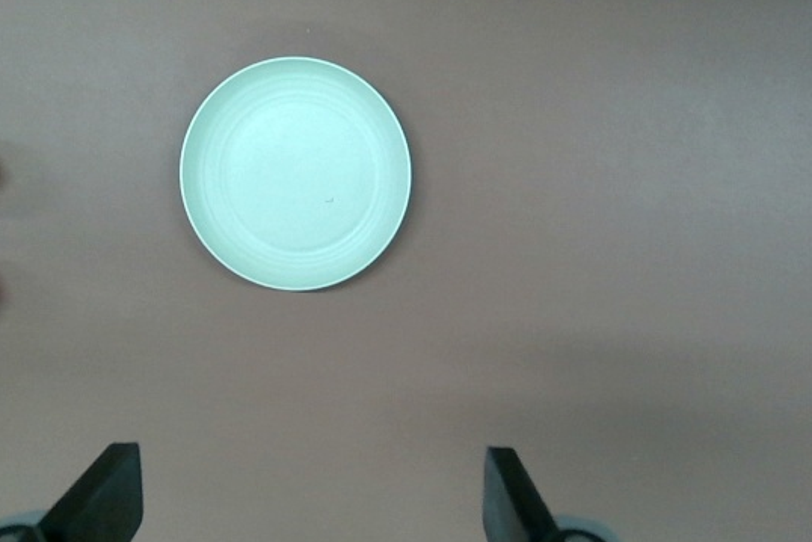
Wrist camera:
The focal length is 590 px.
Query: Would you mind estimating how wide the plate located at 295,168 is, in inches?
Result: 8.9 inches
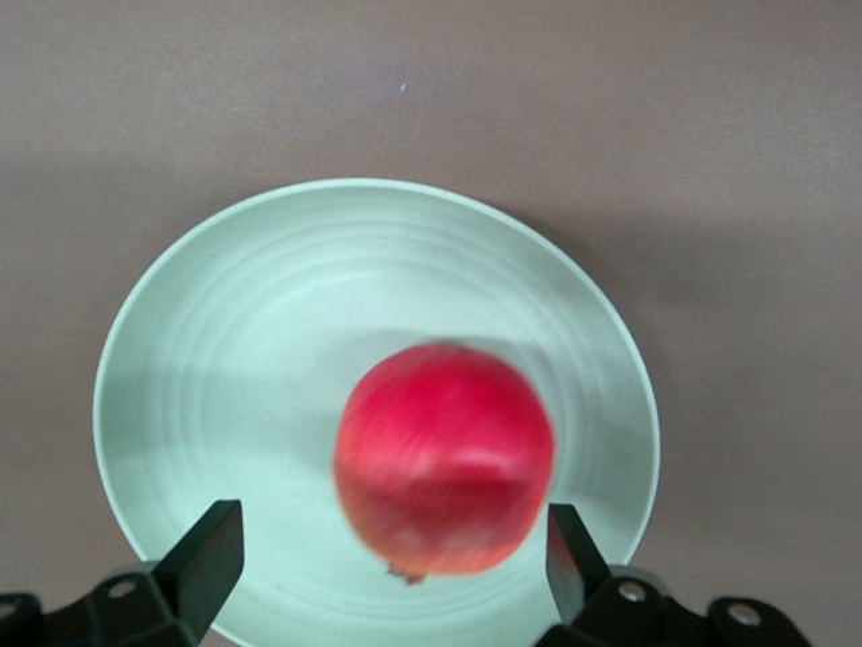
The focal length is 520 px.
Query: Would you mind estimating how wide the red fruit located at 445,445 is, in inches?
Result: 3.1 inches
